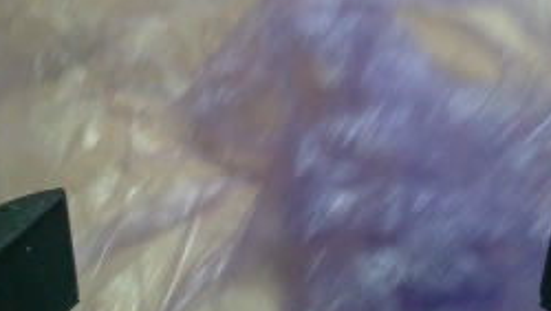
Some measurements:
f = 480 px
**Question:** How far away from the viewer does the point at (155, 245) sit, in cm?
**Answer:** 16.5

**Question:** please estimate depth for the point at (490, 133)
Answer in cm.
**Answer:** 19.4

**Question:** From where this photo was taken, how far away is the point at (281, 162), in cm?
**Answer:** 18.4

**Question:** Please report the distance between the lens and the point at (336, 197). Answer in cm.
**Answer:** 17.8

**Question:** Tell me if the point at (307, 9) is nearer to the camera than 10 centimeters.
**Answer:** no

